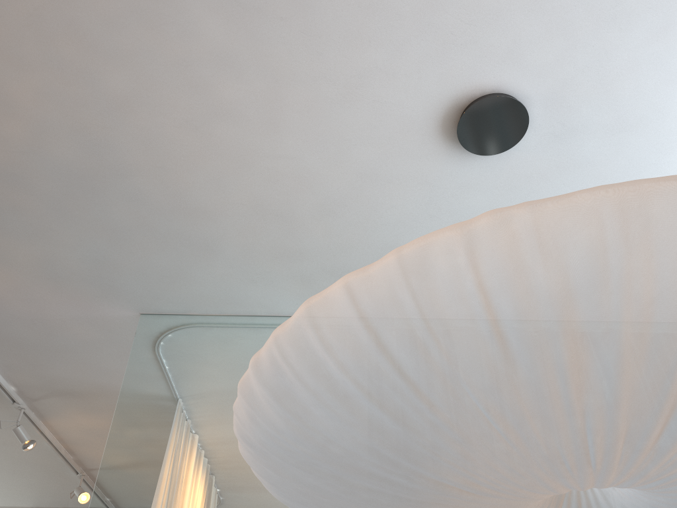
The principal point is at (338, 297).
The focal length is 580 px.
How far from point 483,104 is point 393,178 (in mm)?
435

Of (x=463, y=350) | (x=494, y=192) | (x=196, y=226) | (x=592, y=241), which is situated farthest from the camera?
(x=196, y=226)

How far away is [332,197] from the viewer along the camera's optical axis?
2.28m

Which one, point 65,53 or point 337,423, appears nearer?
point 337,423

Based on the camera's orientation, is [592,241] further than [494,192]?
No

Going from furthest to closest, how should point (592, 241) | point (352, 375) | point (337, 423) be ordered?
1. point (337, 423)
2. point (352, 375)
3. point (592, 241)

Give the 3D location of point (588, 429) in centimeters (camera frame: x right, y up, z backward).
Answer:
(37, -19, -86)

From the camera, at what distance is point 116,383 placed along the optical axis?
345 centimetres

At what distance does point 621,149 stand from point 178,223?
171 centimetres

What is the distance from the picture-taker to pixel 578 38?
177 cm

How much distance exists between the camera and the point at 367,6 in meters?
1.70

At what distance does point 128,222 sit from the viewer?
2.40 meters

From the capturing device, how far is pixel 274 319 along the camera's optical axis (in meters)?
2.89

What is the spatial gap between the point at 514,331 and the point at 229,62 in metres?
1.44

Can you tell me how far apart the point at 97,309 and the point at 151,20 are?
1.57m

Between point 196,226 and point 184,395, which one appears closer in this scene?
point 196,226

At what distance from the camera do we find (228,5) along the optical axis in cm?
170

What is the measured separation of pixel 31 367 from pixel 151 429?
1.23 metres

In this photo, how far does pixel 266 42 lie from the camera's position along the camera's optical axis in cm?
179

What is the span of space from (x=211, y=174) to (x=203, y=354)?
93 cm

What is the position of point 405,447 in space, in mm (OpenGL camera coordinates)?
(110, -245, -959)

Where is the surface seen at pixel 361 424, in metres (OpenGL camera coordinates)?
(0.04, -0.20, -0.94)

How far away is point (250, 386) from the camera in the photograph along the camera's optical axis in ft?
3.49
